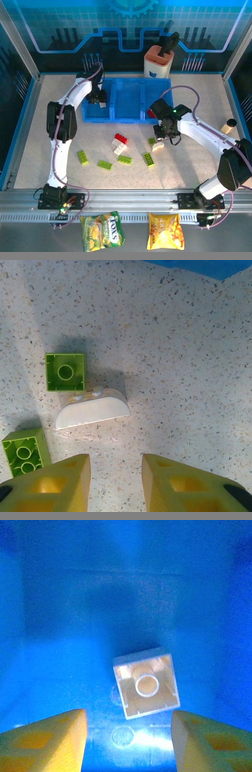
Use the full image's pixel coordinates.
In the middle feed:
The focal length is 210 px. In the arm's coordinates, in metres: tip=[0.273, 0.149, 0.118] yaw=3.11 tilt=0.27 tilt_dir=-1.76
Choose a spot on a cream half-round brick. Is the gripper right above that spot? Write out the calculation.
Cream half-round brick: pixel (93, 412)
Going straight down, the gripper lands at: (111, 412)
Gap right in the image ≈ -0.015 m
Gap up in the image ≈ 0.001 m
Image right, in the arm's axes = (cos(yaw), sin(yaw)) = (cos(3.11), sin(3.11)) = (-1.000, 0.032)
Image up, in the arm's axes = (-sin(yaw), cos(yaw)) = (-0.032, -1.000)
Move = gap right * image right + gap up * image up = -0.015 * (-1.000, 0.032) + 0.001 * (-0.032, -1.000) = (0.015, -0.001) m
Goal = tip + move = (0.273, 0.149) + (0.015, -0.001) = (0.288, 0.148) m
Distance to move = sqrt(0.015^2 + (-0.001)^2) = 0.015 m
Lined up (within 0.02 m)? 0.015 < 0.02, so yes
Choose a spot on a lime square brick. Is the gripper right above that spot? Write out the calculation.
Lime square brick: pixel (66, 371)
Going straight down, the gripper lands at: (111, 412)
Gap right in the image ≈ -0.038 m
Gap up in the image ≈ 0.033 m
Image right, in the arm's axes = (cos(yaw), sin(yaw)) = (cos(3.11), sin(3.11)) = (-1.000, 0.032)
Image up, in the arm's axes = (-sin(yaw), cos(yaw)) = (-0.032, -1.000)
Move = gap right * image right + gap up * image up = -0.038 * (-1.000, 0.032) + 0.033 * (-0.032, -1.000) = (0.037, -0.034) m
Goal = tip + move = (0.273, 0.149) + (0.037, -0.034) = (0.310, 0.115) m
Distance to move = sqrt(0.037^2 + (-0.034)^2) = 0.050 m
Lined up (within 0.02 m)? 0.050 >= 0.02, so no
